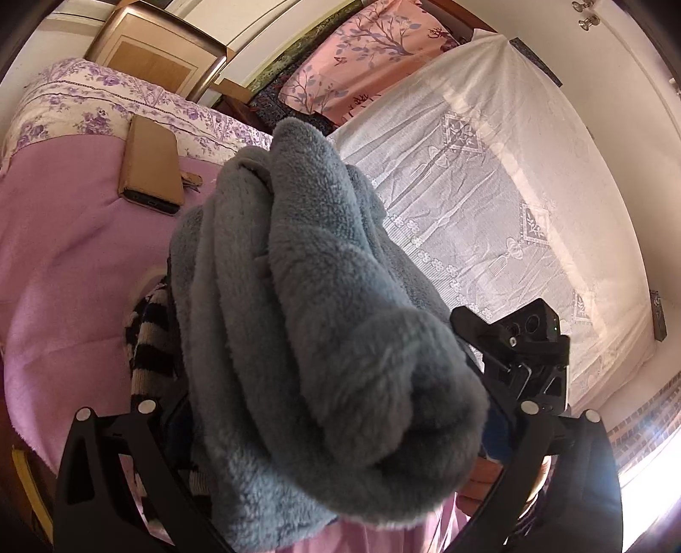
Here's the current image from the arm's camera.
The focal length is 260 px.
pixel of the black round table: Not in view
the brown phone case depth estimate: 200 millimetres
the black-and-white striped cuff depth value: 109 millimetres
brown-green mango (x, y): No brown-green mango visible
